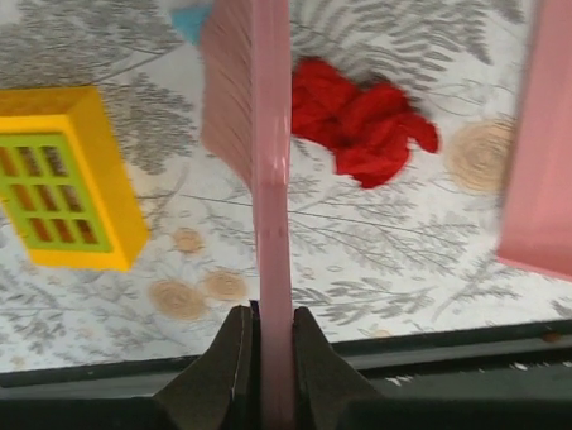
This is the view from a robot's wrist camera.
- How far off is the spot at pixel column 148, row 56 from whoever took this picture in meters? Answer in a sentence.
- The camera depth at the spot at pixel column 148, row 56 is 0.259 meters.
- Measure the spot at pixel column 220, row 275 to the spot at pixel column 148, row 56, straight line. [meters] Answer in a sentence.
- Between the spot at pixel column 220, row 275 and the spot at pixel column 148, row 56, the distance is 0.140 meters.
- Let me check the distance from the spot at pixel column 408, row 119 to the spot at pixel column 137, row 153. [meters] Answer in a sentence.
- The vector from the spot at pixel column 408, row 119 to the spot at pixel column 137, row 153 has a length of 0.145 meters.
